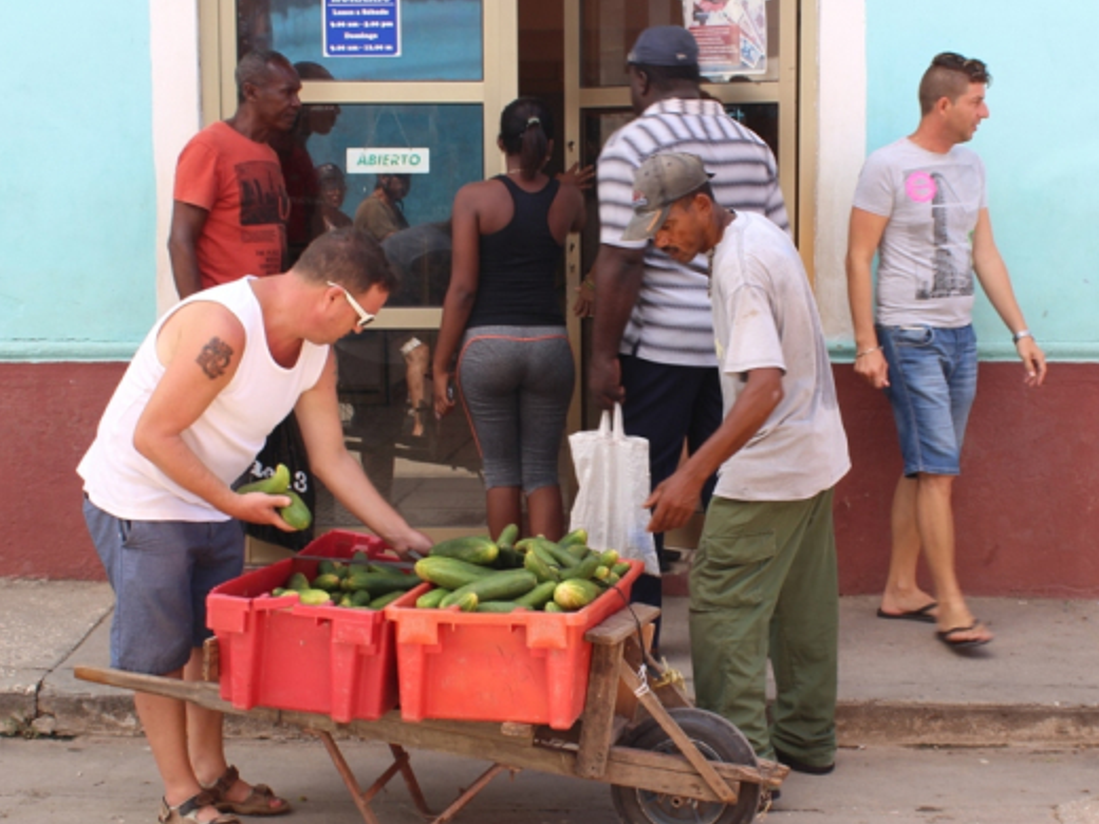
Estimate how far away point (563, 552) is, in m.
4.402
